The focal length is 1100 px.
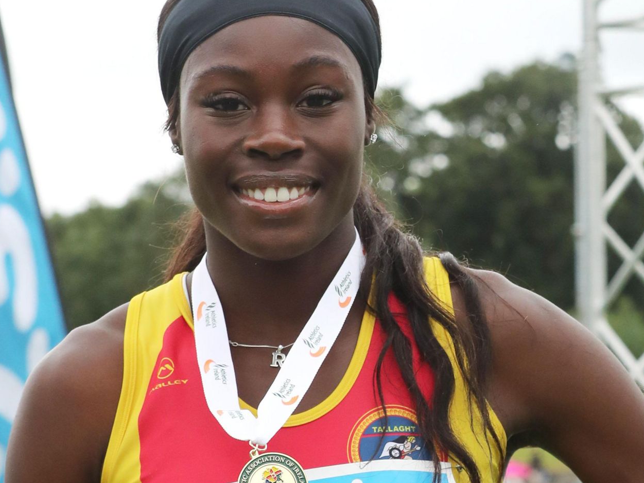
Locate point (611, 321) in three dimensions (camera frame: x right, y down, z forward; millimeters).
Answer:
(7925, 2174, 29866)

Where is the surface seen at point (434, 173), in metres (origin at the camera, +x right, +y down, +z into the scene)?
(4.10, -2.48, 40.02)

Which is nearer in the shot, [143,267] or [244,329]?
[244,329]

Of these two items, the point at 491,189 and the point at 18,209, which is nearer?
the point at 18,209

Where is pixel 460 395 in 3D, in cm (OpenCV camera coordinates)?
(19, 21, 153)

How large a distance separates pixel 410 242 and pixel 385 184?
72cm

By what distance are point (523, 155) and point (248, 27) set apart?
39212 millimetres

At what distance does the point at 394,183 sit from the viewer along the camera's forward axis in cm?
3546

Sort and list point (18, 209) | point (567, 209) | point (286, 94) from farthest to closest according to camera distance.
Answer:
point (567, 209) > point (18, 209) > point (286, 94)

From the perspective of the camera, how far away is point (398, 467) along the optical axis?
1.48 metres

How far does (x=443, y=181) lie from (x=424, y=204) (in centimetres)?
112

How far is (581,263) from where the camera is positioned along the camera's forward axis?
5644 mm

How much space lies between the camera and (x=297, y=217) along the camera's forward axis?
59.1 inches

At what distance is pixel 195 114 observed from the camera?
151cm

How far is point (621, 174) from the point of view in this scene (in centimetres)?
601

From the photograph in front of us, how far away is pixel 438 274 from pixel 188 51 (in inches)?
19.4

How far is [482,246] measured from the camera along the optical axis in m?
39.8

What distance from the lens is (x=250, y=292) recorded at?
165 centimetres

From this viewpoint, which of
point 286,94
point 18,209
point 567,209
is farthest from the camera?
point 567,209

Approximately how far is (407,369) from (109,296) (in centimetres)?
4545

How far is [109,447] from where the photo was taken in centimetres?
153

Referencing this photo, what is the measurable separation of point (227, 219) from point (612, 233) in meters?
4.72

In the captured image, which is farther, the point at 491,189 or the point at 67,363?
the point at 491,189
